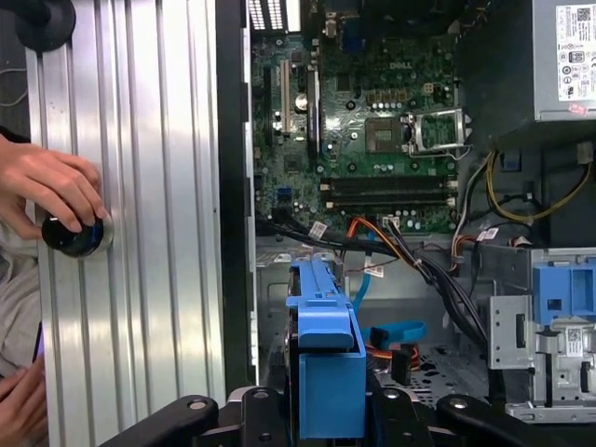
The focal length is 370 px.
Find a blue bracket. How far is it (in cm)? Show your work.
Location: (331, 370)
Edge pixels: (301, 352), (363, 346)
Size in pixels = sqrt((363 - 301)^2 + (352 - 346)^2) = 62 px
Real size ≈ 2.1 cm
Depth = focal length * real size / size in pixels = 370 * 2.1 / 62 = 12.5 cm
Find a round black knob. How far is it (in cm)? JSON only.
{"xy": [81, 244], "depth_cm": 43.1}
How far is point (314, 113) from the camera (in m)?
0.375
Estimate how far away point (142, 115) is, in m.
0.471
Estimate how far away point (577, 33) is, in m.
0.297
